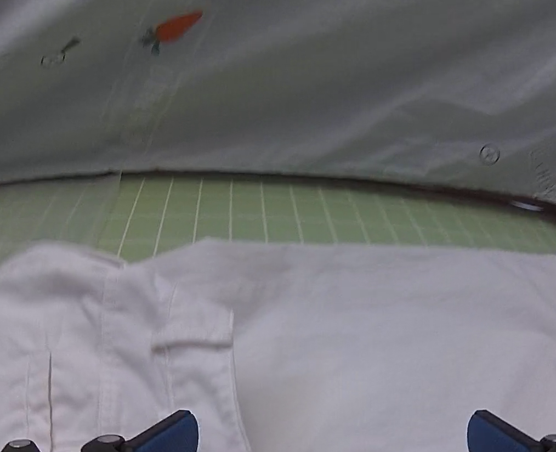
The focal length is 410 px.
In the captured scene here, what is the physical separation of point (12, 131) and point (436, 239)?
1.861ft

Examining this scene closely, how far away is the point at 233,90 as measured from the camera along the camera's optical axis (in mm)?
472

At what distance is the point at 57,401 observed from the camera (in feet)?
0.68

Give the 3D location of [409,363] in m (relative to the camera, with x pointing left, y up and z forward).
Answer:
(-0.101, -0.105, 0.289)

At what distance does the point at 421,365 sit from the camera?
28.8 cm

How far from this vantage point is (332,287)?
0.35m

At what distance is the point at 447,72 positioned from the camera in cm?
45.4

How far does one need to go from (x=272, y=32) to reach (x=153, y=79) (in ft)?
0.48

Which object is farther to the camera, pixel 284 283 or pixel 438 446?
pixel 284 283

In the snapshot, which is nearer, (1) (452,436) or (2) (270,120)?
(1) (452,436)

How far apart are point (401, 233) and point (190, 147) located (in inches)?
11.18

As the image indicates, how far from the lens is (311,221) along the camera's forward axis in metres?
0.48

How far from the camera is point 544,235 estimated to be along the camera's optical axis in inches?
21.09

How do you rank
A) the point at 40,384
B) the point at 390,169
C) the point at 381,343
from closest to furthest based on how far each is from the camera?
the point at 40,384, the point at 381,343, the point at 390,169

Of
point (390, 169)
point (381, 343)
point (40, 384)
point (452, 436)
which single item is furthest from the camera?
point (390, 169)

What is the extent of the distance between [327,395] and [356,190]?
1.099 feet

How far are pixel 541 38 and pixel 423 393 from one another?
1.548 ft

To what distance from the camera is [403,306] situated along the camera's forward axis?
0.34 meters

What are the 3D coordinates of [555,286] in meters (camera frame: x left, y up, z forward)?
(-0.313, -0.054, 0.382)

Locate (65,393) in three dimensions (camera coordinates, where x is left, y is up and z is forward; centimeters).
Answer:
(13.4, -9.3, 21.0)

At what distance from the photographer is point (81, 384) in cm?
21.5

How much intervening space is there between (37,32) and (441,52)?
0.48m

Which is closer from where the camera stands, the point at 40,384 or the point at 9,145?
the point at 40,384
